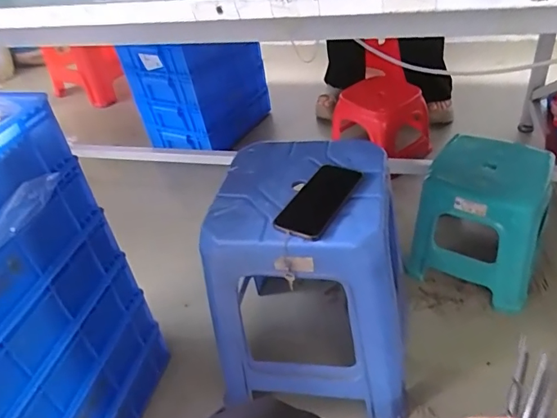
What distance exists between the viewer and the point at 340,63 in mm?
1635

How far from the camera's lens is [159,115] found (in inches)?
63.82

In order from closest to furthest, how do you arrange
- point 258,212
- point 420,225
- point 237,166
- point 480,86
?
point 258,212, point 237,166, point 420,225, point 480,86

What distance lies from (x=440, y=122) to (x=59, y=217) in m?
1.243

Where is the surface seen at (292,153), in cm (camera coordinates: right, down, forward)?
(2.7, -10.0, 81.5)

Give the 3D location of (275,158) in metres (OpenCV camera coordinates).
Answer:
(-0.004, -0.092, 0.817)

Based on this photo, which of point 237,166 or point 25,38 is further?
point 237,166

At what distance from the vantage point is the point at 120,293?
2.794ft

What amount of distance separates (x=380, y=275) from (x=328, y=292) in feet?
1.488

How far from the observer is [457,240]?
1211 mm

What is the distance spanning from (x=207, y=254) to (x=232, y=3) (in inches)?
14.22

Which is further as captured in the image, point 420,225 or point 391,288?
point 420,225

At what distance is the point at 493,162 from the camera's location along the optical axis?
93.5 cm

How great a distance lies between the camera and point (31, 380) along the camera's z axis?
0.672 m

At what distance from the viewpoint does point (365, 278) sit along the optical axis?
649mm

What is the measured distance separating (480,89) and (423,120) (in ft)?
1.433

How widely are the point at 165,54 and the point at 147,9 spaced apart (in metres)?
1.088

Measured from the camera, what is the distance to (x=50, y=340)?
2.297 feet

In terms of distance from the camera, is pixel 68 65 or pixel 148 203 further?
pixel 68 65

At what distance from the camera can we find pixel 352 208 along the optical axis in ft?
2.177

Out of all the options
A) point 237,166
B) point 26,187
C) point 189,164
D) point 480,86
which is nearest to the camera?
point 26,187

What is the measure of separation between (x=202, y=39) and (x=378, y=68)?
1.135 metres

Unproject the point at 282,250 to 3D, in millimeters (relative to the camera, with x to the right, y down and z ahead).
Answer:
(7, 59, 640)
